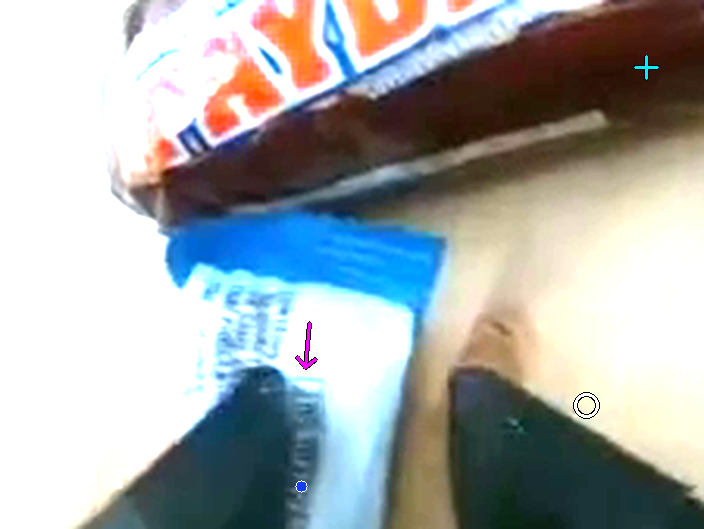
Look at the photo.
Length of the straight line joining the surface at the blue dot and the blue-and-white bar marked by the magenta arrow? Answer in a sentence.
I get 1.3cm.
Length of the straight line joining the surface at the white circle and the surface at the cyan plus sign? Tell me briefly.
About 3.7cm.
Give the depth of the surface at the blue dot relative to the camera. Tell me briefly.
10.7cm or so.
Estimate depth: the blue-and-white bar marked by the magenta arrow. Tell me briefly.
Looks like 11.0cm.
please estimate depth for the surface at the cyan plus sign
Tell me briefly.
Around 10.1cm.
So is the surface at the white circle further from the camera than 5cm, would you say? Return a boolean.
true
